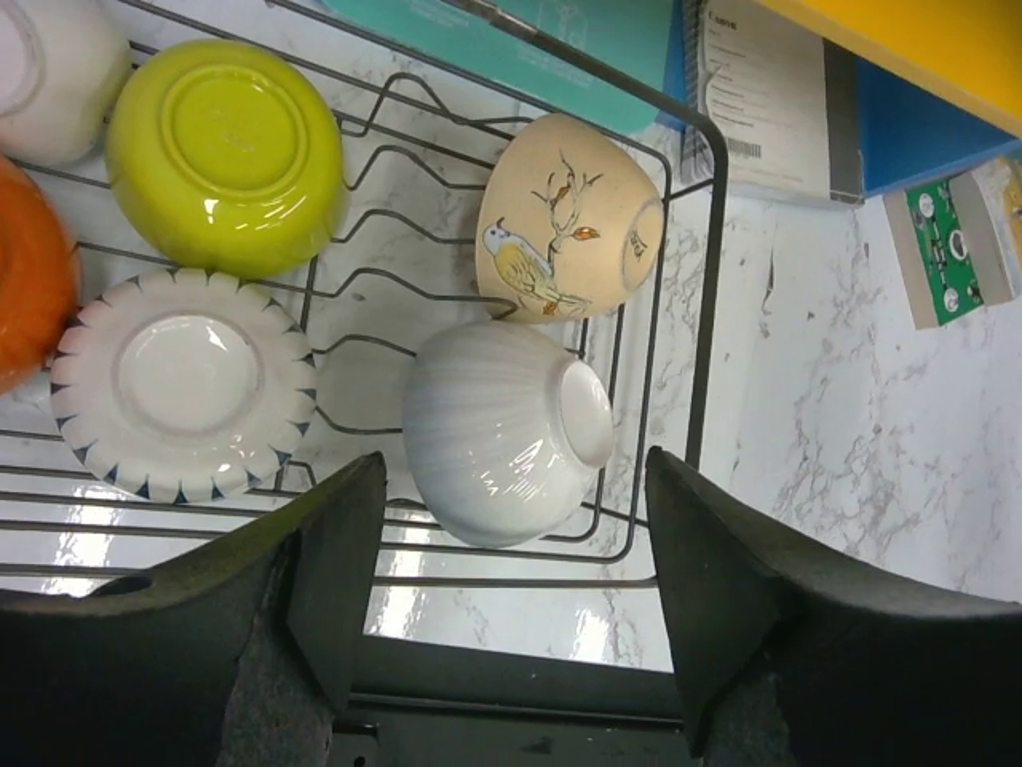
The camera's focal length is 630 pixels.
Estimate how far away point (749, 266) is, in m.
0.499
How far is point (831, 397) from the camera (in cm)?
53.4
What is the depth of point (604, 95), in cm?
42.9
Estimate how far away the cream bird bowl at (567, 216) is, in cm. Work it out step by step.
Actual size ≈ 9.7 cm
Edge pixels: (523, 318), (611, 143)
Size in the image = √((611 - 523)² + (318 - 143)²) = 196 px
Distance = focal length × actual size / size in the image = 630 × 9.7 / 196 = 31.2 cm
